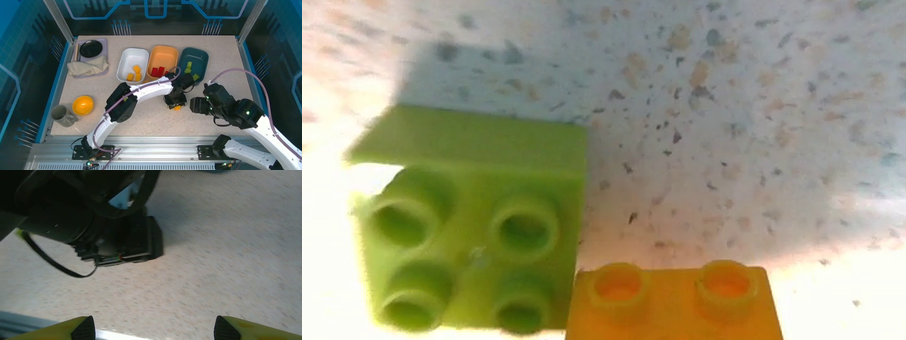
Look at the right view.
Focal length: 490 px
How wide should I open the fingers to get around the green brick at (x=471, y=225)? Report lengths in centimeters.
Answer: ~3.1 centimeters.
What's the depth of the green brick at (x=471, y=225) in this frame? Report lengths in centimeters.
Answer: ~7.1 centimeters.
